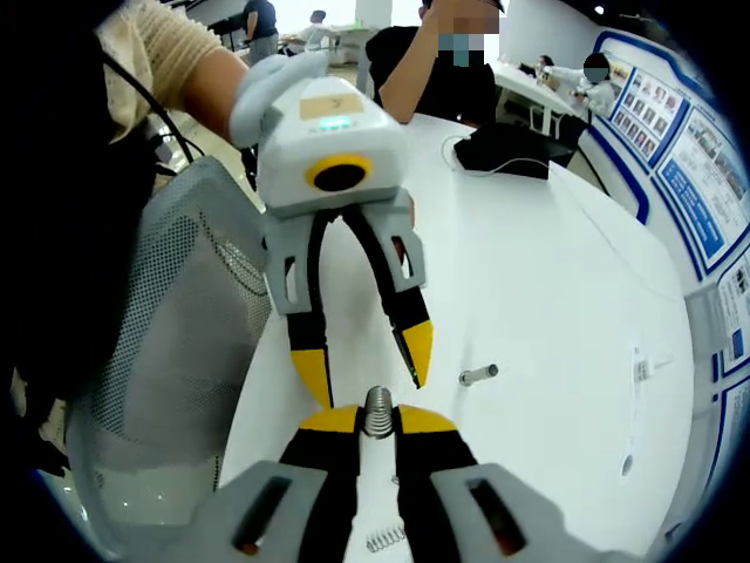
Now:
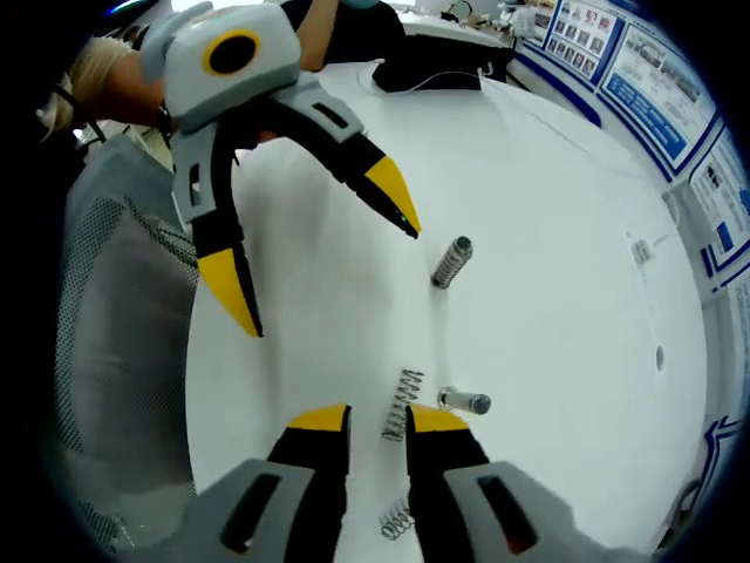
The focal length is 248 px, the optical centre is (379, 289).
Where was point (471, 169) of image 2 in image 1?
[519, 277]
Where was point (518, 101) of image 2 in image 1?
[576, 195]
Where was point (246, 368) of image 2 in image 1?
[303, 408]
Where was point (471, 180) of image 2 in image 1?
[516, 288]
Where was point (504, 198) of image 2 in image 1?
[538, 311]
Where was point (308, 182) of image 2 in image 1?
hidden
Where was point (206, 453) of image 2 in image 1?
[245, 459]
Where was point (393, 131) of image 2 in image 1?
[463, 221]
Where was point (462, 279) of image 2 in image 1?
[484, 379]
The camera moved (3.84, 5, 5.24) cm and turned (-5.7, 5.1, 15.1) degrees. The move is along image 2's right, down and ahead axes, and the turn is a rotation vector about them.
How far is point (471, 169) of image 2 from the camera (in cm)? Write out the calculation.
Same point in image 1: (519, 277)
Lens distortion: too large to triangulate
Depth by eye ≈ 25.0 cm
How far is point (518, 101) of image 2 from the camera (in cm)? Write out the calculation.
Same point in image 1: (576, 195)
Lens distortion: too large to triangulate
Depth by eye ≈ 36.8 cm
